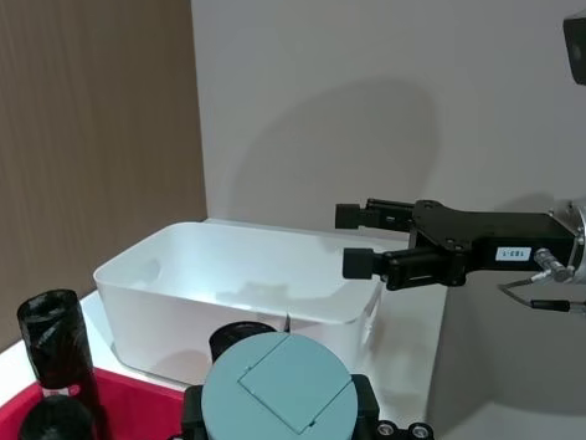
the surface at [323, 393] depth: 16 cm
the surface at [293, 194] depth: 94 cm
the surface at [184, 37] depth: 89 cm
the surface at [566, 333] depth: 88 cm
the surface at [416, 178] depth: 85 cm
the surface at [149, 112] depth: 82 cm
